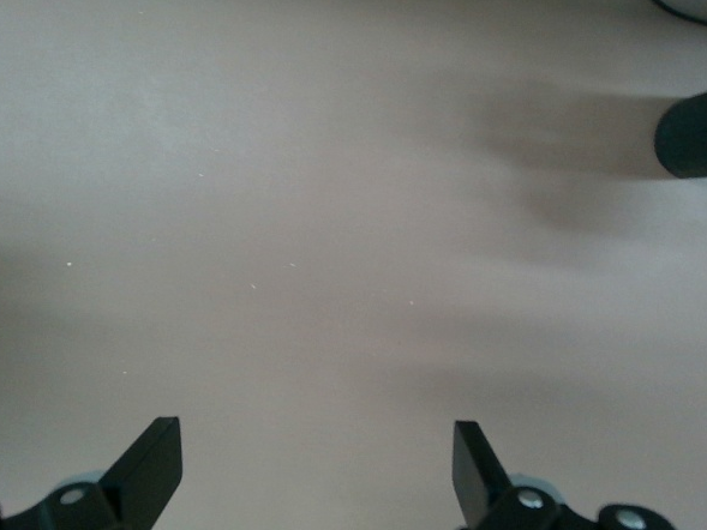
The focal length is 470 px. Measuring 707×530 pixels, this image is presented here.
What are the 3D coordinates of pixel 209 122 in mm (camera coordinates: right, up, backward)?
(-166, 164, -533)

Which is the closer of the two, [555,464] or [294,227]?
[294,227]

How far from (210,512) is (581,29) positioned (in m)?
0.749

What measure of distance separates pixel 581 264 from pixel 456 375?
0.677 feet

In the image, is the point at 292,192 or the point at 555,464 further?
the point at 555,464

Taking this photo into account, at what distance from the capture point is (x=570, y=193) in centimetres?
55.7

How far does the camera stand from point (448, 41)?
20.84 inches

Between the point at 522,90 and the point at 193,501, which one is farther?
the point at 193,501

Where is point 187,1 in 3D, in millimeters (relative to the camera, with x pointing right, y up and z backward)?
(-186, 296, -515)

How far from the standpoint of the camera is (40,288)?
55.4cm

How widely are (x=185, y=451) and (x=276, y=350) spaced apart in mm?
178

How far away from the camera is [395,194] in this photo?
0.551 metres

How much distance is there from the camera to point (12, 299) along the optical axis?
55.5cm

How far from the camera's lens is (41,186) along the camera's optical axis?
21.17 inches

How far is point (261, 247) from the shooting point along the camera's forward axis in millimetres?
554

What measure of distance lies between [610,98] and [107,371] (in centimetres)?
69.1

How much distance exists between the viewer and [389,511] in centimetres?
60.6

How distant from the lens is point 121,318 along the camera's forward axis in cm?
56.2

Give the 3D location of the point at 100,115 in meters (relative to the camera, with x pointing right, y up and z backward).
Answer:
(-0.291, 0.172, -0.529)

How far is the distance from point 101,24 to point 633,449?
2.730 ft

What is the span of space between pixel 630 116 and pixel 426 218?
0.888ft
